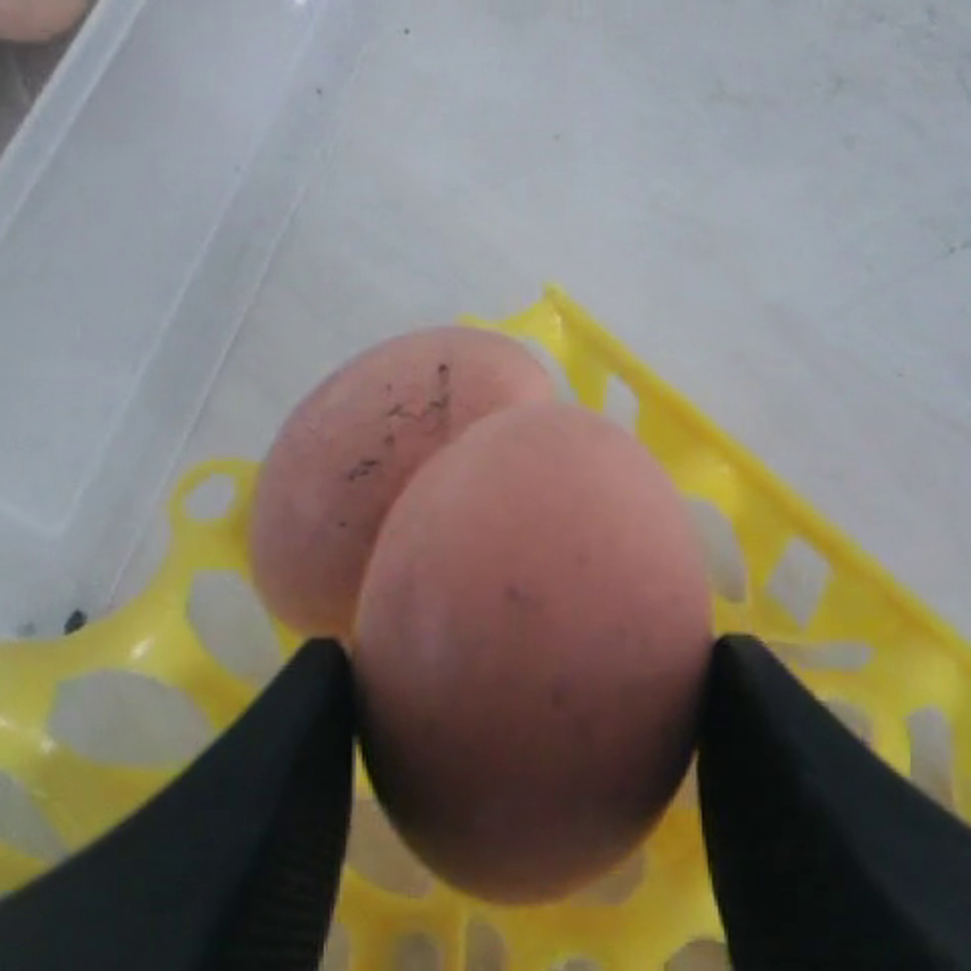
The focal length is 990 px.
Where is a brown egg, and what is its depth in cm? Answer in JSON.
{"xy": [535, 628], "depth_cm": 10.3}
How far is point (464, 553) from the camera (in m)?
0.106
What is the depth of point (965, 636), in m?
0.184
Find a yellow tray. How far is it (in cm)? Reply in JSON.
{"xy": [909, 686], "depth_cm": 16.9}
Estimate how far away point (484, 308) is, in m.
0.235
